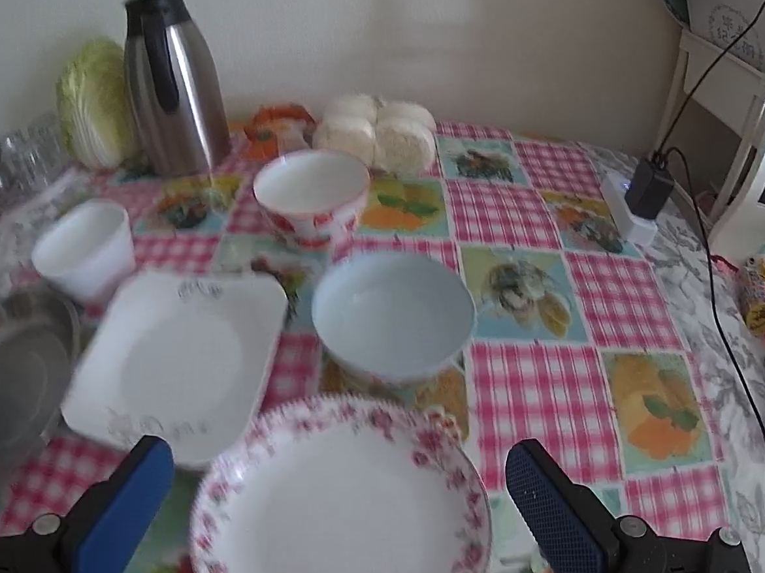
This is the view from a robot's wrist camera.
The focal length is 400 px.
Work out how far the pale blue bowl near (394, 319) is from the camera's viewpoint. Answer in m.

It's 0.305 m away.

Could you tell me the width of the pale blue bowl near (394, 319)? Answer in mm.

Best guess: 115 mm.

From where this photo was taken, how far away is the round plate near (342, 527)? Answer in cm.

Depth: 23.2 cm.

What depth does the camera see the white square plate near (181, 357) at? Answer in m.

The depth is 0.314 m.

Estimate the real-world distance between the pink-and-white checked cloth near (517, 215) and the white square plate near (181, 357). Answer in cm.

About 38.5 cm.

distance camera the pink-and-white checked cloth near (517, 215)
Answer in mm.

I'd say 419 mm.

